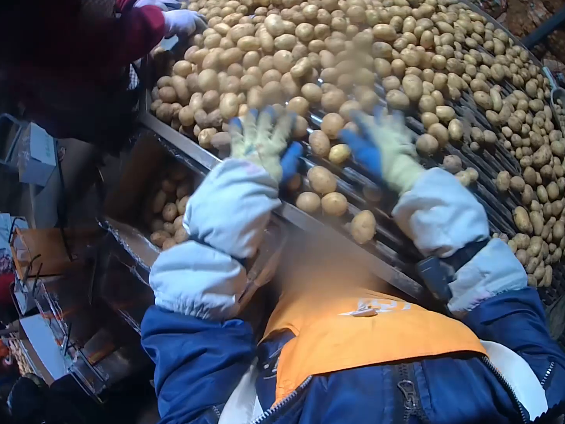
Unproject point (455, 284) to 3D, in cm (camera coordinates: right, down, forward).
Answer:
(23.1, 10.0, 24.9)

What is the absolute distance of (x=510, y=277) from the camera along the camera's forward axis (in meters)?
0.18

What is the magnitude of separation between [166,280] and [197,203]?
0.351 feet

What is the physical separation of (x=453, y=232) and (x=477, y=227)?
0.04m

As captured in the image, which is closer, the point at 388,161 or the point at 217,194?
the point at 217,194

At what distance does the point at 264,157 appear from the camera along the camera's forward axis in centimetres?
36.6

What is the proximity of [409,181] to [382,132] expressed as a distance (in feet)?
0.32

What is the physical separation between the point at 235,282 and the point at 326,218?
0.738ft

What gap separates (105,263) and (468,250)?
94.3 centimetres

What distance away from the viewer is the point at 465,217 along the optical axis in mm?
245

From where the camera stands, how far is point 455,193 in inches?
10.07

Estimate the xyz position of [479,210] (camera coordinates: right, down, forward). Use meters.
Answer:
(0.270, -0.002, 0.247)

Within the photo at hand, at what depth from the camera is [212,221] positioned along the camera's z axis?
0.29 metres

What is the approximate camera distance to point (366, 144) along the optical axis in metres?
0.34

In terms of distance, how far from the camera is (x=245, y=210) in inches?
11.82

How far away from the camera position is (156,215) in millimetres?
613

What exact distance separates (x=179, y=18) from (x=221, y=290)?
63.6 centimetres

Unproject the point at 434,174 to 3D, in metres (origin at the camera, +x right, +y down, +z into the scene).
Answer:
(0.207, -0.052, 0.275)

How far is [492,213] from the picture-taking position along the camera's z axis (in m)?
0.42
